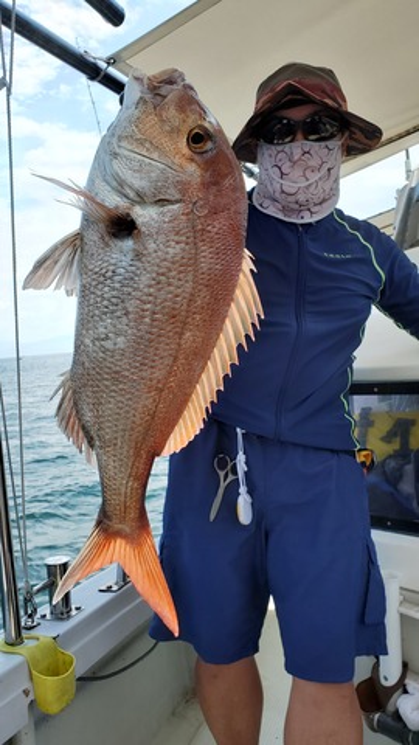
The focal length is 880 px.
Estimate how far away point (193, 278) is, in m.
1.487
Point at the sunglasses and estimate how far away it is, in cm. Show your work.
Location: (306, 126)
Opposite edges: (258, 132), (342, 126)
Span in pixels = √((342 - 258)² + (132 - 126)²) = 84 px
True span ≈ 17.5 cm
Distance = focal length × true span / span in pixels = 880 × 17.5 / 84 = 183.3 cm
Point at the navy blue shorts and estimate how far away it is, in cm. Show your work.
Location: (272, 556)
Opposite edges: (191, 444), (353, 674)
Span in pixels = √((353 - 191)² + (674 - 444)²) = 281 px
True span ≈ 56.4 cm
Distance = focal length × true span / span in pixels = 880 × 56.4 / 281 = 176.6 cm
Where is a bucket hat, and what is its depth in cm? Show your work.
Location: (304, 90)
Opposite edges: (255, 104), (379, 128)
Span in pixels = √((379 - 255)² + (128 - 104)²) = 126 px
True span ≈ 25.9 cm
Distance = focal length × true span / span in pixels = 880 × 25.9 / 126 = 180.9 cm
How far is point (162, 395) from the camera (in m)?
1.521
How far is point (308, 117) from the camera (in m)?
1.812
